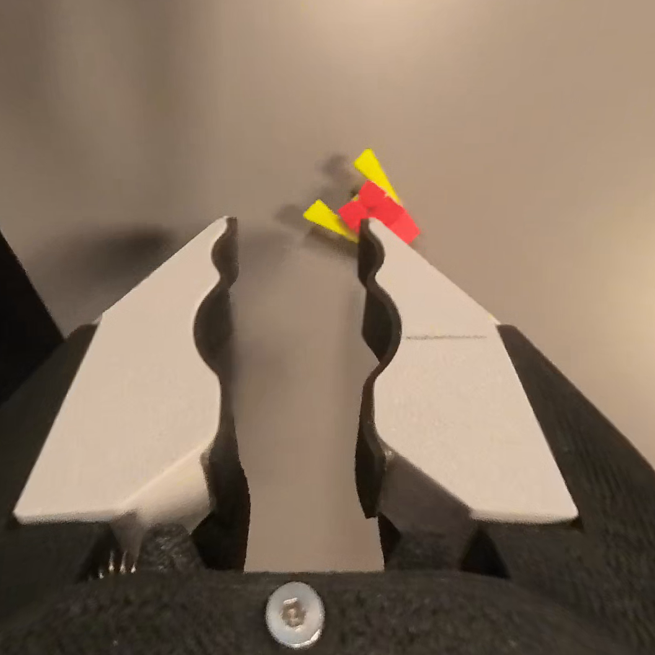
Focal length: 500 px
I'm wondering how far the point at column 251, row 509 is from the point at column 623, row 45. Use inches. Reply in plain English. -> The Euclidean distance from the point at column 623, row 45 to the point at column 251, row 509 measures 8.1 inches.
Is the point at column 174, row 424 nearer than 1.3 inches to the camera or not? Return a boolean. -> false
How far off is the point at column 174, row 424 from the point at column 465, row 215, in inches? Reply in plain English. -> The actual distance between the point at column 465, row 215 and the point at column 174, row 424 is close to 5.2 inches.
